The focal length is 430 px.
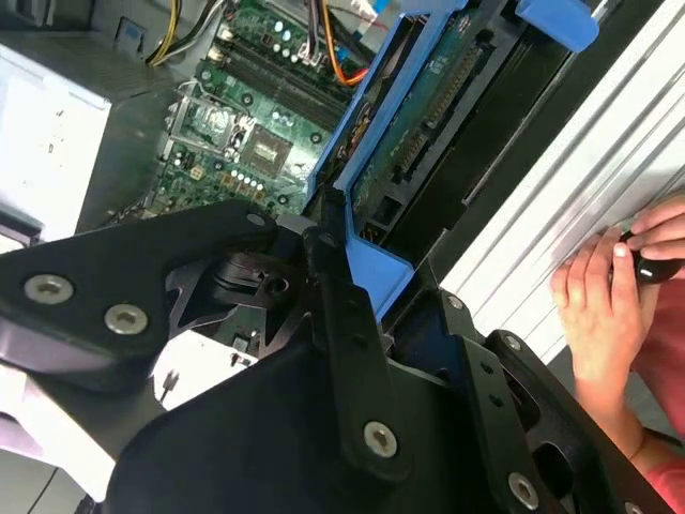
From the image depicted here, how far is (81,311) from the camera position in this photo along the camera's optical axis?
0.064 m

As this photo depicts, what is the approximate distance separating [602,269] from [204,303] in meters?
0.472

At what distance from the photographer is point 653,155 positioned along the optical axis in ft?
1.441

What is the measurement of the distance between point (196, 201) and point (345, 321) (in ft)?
1.358

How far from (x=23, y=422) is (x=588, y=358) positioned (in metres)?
0.571

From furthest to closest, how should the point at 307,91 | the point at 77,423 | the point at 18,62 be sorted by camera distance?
the point at 307,91, the point at 18,62, the point at 77,423

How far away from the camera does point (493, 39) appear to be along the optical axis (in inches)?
4.31

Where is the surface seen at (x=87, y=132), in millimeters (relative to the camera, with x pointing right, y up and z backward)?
(-172, 84, -286)

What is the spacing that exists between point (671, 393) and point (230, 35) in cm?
76.2

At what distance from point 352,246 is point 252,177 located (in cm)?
34.8

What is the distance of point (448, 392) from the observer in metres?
0.090

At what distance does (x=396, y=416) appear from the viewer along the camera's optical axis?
0.068 metres

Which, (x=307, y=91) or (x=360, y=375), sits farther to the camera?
(x=307, y=91)

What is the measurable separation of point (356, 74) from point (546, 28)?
0.917ft

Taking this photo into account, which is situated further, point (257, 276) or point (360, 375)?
point (257, 276)

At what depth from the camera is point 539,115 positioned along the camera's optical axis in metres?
0.258

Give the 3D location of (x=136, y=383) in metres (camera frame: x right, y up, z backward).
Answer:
(-0.032, -0.020, -0.066)

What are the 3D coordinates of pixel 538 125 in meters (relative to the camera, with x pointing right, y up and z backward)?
(0.122, 0.080, -0.260)

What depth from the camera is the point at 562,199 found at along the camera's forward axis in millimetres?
465

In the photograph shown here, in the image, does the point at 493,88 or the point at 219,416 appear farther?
the point at 493,88

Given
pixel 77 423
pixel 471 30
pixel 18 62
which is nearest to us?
pixel 77 423

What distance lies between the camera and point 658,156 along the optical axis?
0.439 metres

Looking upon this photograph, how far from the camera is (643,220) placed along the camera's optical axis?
0.444 m
